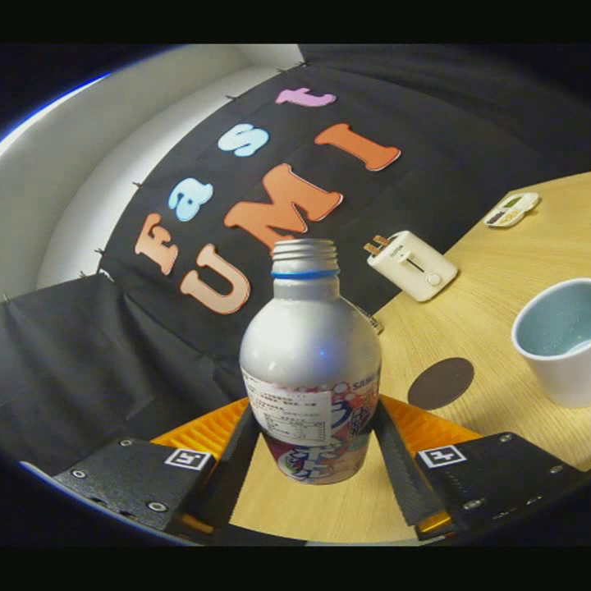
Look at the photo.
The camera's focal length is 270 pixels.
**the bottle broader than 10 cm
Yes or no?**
No.

